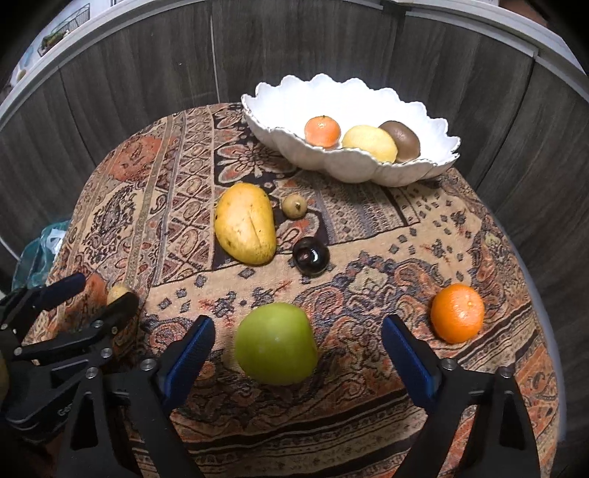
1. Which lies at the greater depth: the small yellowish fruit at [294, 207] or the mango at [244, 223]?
small yellowish fruit
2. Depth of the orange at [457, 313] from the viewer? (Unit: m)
0.126
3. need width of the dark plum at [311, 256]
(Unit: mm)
26
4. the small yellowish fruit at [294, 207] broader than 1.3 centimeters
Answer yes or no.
Yes
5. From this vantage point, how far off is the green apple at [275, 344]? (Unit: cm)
10.5
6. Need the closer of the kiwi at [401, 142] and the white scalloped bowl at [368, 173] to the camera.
white scalloped bowl
